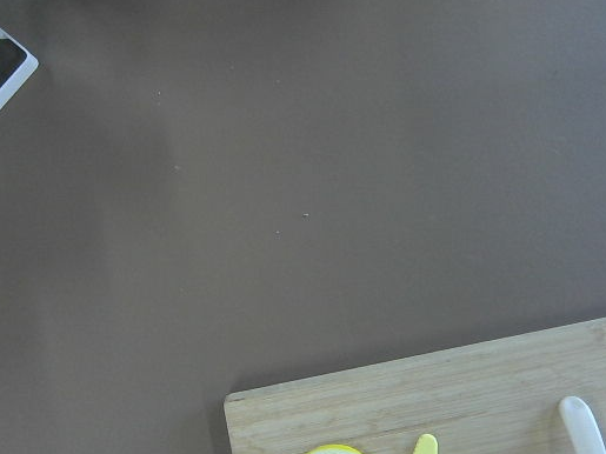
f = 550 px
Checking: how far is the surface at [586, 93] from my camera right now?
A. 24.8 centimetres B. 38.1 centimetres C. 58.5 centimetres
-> B
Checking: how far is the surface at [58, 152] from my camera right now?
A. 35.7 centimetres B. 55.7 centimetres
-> A
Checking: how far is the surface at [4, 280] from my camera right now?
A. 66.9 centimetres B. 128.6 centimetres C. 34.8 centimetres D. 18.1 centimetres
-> C
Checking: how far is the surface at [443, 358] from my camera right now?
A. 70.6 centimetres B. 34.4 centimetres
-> B
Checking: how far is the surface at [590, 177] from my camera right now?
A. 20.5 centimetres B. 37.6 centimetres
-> B
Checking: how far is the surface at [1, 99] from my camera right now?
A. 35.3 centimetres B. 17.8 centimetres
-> A
